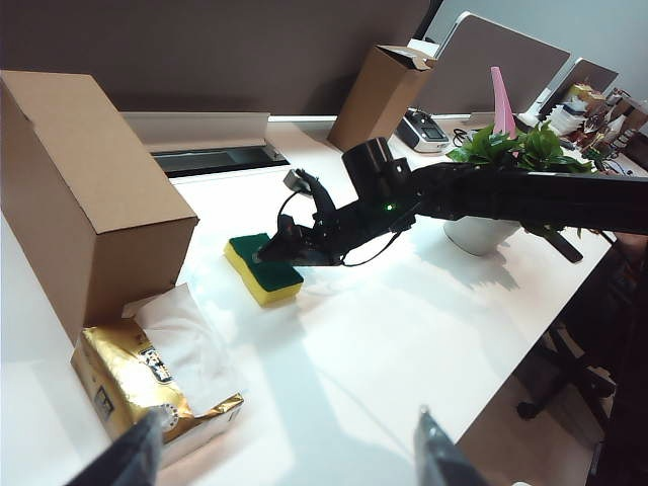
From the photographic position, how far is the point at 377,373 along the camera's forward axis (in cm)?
62.8

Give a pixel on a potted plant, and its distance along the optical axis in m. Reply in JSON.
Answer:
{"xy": [541, 149], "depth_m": 0.886}

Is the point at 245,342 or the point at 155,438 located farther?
the point at 245,342

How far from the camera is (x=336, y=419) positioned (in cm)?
54.4

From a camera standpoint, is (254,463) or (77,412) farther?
(254,463)

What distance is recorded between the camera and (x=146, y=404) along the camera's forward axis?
0.395 m

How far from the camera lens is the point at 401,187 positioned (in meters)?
0.547

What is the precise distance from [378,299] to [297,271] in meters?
0.161

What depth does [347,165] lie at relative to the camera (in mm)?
583

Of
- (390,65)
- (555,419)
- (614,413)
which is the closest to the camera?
(614,413)

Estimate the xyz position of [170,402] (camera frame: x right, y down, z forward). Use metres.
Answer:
(-0.141, 0.138, 0.402)

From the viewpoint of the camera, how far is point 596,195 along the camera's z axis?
42.7 centimetres

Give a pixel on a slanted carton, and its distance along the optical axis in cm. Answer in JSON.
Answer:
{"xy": [380, 96], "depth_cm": 100.9}

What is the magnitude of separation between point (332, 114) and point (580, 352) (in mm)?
1785

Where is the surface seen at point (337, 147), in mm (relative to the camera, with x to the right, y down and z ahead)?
(12, -234, 1107)

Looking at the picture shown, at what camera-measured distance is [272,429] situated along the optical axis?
0.498 metres

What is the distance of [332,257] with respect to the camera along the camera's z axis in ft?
2.121

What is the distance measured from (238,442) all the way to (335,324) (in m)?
0.232

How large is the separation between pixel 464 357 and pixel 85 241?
22.75 inches
